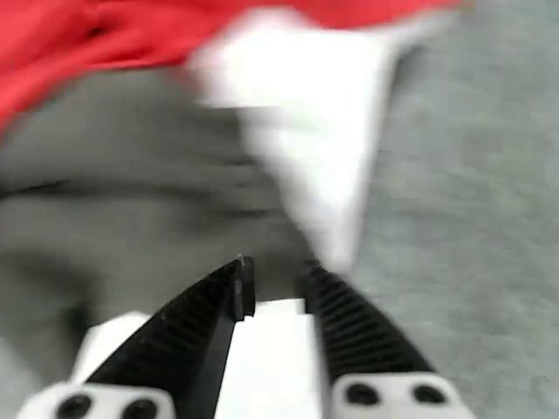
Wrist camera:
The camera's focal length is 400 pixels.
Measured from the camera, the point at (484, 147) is 200 millimeters away.
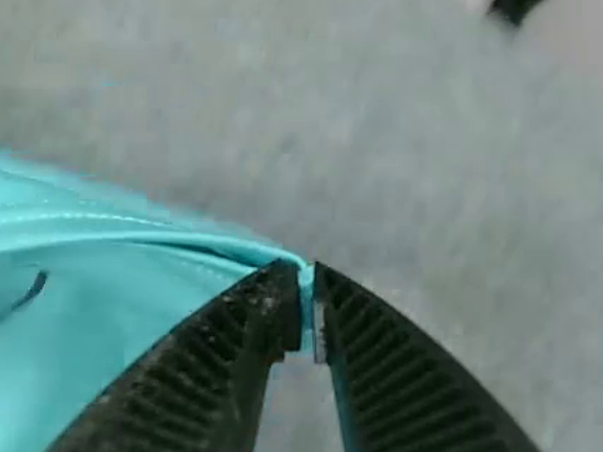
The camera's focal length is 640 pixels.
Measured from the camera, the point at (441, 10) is 400 millimeters away.
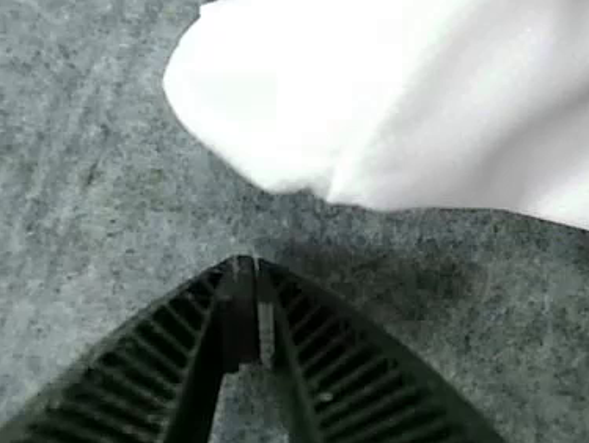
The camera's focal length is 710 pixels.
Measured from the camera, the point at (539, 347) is 140 millimeters away.
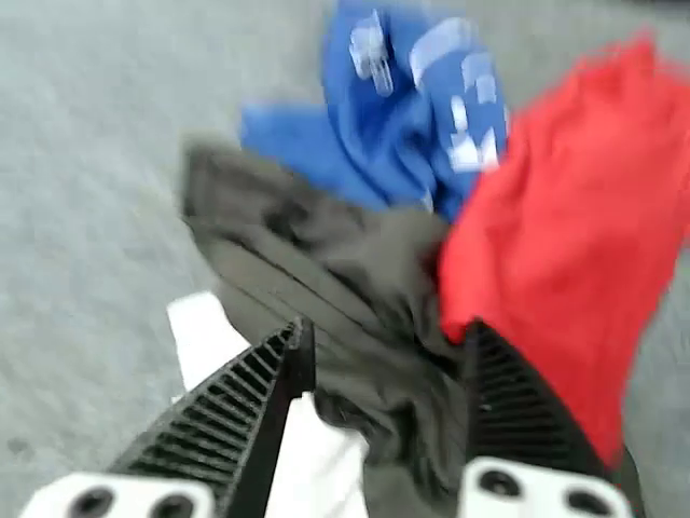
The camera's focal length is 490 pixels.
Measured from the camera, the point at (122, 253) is 268 millimeters away.
